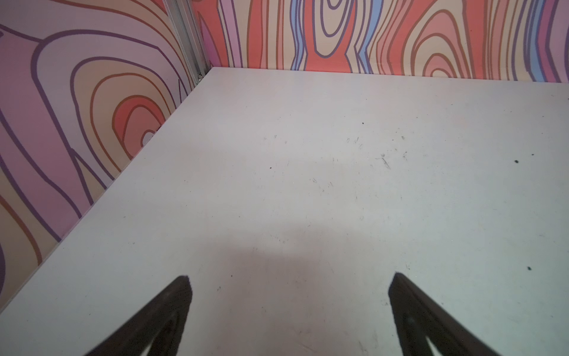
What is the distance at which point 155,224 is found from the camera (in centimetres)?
19.4

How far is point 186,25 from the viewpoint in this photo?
1.227 ft

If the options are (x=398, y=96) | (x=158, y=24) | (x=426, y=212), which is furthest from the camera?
(x=158, y=24)

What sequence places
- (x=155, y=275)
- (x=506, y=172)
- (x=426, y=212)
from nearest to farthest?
1. (x=155, y=275)
2. (x=426, y=212)
3. (x=506, y=172)

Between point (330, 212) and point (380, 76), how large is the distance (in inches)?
11.15

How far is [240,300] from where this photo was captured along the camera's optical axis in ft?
0.497

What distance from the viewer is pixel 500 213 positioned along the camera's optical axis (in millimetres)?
186

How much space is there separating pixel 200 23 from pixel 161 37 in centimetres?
8.6

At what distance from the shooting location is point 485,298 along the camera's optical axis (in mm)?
146

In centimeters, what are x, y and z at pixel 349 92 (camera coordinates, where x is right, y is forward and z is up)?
(10.4, 32.7, 12.7)

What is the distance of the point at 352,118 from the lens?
0.284 metres

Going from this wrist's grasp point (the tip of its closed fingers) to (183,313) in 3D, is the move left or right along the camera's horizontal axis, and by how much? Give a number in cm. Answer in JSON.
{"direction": "left", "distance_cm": 4.5}

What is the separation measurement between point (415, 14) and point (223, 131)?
35.7 cm

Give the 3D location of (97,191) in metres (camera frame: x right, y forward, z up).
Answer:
(-0.261, 0.276, -0.022)

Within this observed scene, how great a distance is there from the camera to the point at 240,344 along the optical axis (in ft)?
0.445

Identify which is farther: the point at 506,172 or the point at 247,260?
the point at 506,172

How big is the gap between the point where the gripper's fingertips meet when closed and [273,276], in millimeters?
72

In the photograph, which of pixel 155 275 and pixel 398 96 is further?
pixel 398 96

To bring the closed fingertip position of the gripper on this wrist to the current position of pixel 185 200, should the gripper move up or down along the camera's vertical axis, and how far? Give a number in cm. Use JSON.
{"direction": "up", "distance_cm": 2.6}

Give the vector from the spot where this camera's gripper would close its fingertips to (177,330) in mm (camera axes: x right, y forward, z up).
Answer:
(-45, -11, -10)

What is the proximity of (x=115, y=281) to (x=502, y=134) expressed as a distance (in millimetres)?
443

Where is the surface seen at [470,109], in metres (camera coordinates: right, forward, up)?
(0.265, 0.286, 0.088)

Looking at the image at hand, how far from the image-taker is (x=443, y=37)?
33.9cm

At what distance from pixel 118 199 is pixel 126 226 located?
38 mm

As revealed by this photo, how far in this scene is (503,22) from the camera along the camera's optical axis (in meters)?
0.313

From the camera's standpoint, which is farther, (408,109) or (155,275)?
(408,109)
